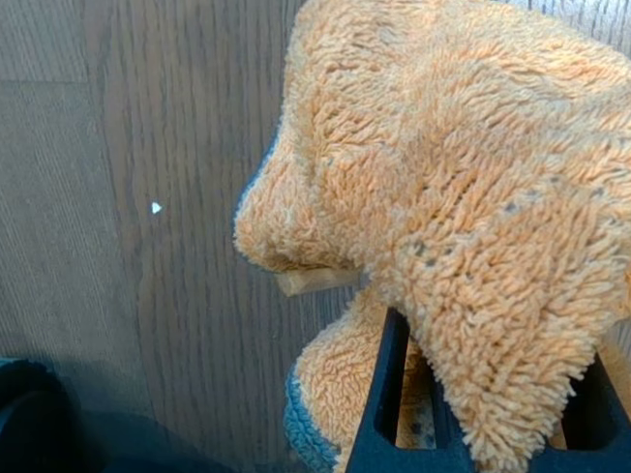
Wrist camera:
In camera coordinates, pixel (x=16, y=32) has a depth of 425 mm.
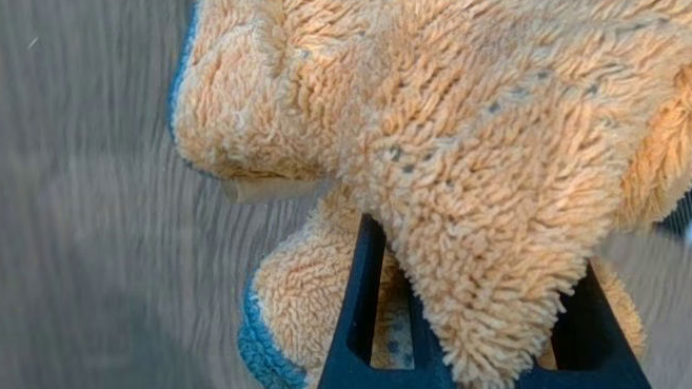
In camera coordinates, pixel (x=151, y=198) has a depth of 323 mm.
